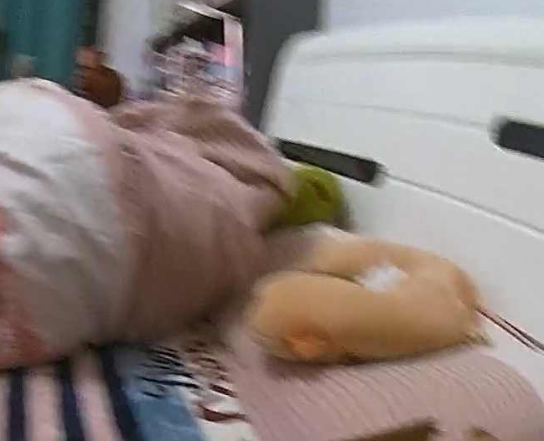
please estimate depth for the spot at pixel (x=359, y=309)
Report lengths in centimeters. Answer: That's 58.4 centimeters.
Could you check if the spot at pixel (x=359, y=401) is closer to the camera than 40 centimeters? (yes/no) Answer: no
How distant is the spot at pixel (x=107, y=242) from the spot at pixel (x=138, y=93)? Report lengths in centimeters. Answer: Roughly 245.2 centimeters in a straight line.
